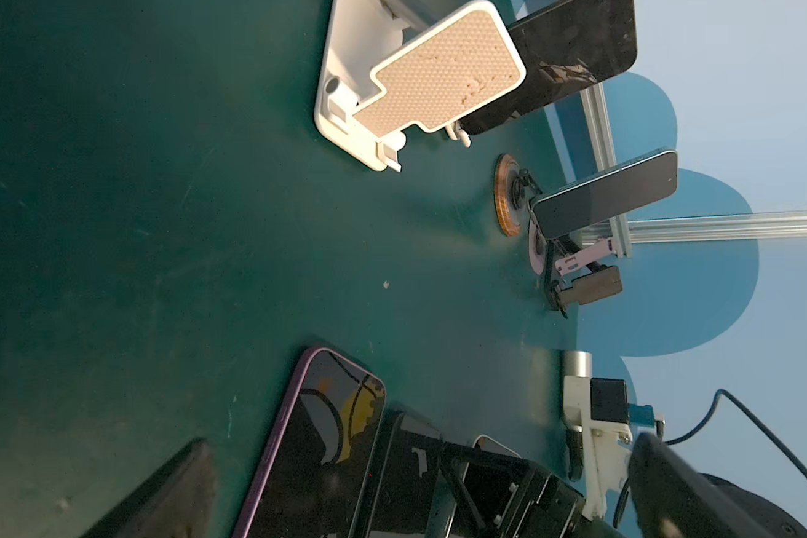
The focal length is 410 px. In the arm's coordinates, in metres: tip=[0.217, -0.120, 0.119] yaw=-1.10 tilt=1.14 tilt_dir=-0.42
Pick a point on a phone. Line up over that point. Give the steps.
Phone: at (314, 465)
Where the gripper would land: (155, 395)
Offset right in the picture ≈ 0.075 m
Offset up in the picture ≈ -0.046 m
Picture right, in the arm's axes = (cos(yaw), sin(yaw)) = (cos(-1.10), sin(-1.10)) = (0.454, -0.891)
Picture up, in the arm's axes = (-sin(yaw), cos(yaw)) = (0.891, 0.454)
Move = offset right · picture right + offset up · picture up = 0.075 · (0.454, -0.891) + (-0.046) · (0.891, 0.454) = (-0.007, -0.088) m
Target = tip + move = (0.217, -0.120) + (-0.007, -0.088) = (0.210, -0.208) m
Distance to move = √((-0.007)² + (-0.088)²) = 0.088 m
Lined up already (within 0.02 m)? 0.088 ≥ 0.02, so no
